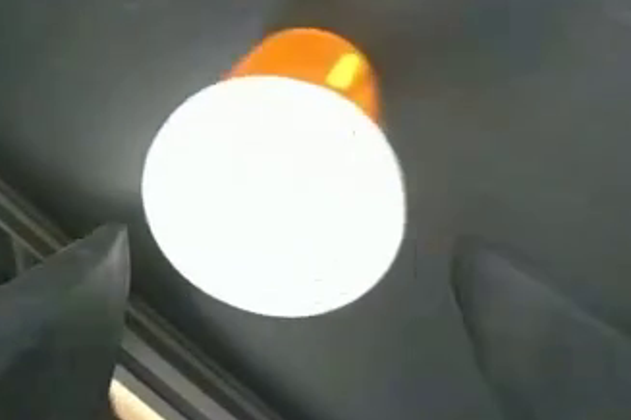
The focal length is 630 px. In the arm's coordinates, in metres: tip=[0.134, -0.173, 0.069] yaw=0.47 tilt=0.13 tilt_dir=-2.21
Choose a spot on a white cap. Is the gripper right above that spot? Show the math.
White cap: at (276, 193)
Spot straight below the gripper: (296, 225)
Error right in the picture ≈ -0.004 m
Error up in the picture ≈ 0.006 m
Picture right, in the arm's axes = (cos(yaw), sin(yaw)) = (cos(0.47), sin(0.47)) = (0.892, 0.453)
Picture up, in the arm's axes = (-sin(yaw), cos(yaw)) = (-0.453, 0.892)
Move = error right × picture right + error up × picture up = -0.004 × (0.892, 0.453) + 0.006 × (-0.453, 0.892) = (-0.006, 0.004) m
Target = tip + move = (0.134, -0.173) + (-0.006, 0.004) = (0.128, -0.169) m
Distance to move = √((-0.006)² + 0.004²) = 0.007 m
Lined up (within 0.02 m)? 0.007 < 0.02, so yes
